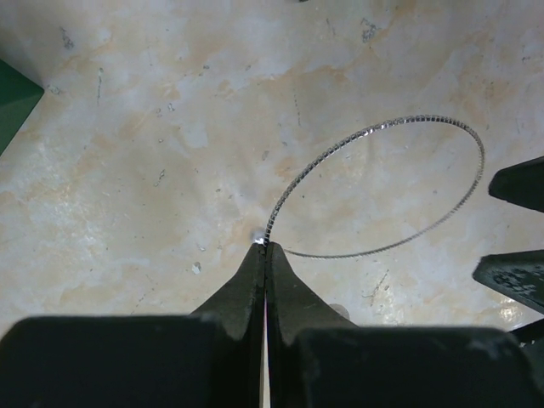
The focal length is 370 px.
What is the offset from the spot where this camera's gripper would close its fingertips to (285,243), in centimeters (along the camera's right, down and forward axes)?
(1.1, 0.6, 9.2)

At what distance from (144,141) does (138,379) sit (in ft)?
0.613

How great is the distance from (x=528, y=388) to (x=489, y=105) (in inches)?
9.48

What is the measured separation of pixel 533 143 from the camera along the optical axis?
0.801ft

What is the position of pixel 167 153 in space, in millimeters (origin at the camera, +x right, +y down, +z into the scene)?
(-59, -28, 205)

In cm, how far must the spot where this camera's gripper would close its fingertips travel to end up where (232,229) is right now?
8.4

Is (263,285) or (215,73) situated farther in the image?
(215,73)

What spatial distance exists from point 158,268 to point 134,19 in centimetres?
14.2

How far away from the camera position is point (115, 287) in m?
0.232

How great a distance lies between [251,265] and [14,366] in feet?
0.279

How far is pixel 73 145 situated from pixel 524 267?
208 millimetres

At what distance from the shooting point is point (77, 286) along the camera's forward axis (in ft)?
0.745

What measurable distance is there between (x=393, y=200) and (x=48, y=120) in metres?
0.208

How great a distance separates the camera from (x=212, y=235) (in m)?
0.230

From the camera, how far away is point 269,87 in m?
0.202

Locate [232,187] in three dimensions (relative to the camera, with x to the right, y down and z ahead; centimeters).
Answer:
(-2.4, -1.0, 22.0)

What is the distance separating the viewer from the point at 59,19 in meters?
0.172

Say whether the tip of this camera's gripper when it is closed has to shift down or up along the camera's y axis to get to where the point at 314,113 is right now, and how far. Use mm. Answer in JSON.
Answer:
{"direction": "up", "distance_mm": 71}

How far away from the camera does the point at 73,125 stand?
191 mm

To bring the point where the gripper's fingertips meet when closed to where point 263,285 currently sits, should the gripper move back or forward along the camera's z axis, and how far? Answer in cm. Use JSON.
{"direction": "back", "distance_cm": 5.0}

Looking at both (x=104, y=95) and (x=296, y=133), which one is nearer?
(x=104, y=95)

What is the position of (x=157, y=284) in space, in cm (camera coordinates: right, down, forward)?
(-7.4, 5.2, 23.6)

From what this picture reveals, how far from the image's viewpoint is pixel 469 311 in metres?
0.294

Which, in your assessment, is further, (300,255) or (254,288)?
(300,255)

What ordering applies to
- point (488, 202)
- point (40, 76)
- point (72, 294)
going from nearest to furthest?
1. point (40, 76)
2. point (72, 294)
3. point (488, 202)

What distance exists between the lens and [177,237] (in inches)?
8.90

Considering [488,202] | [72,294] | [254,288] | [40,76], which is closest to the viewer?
[254,288]
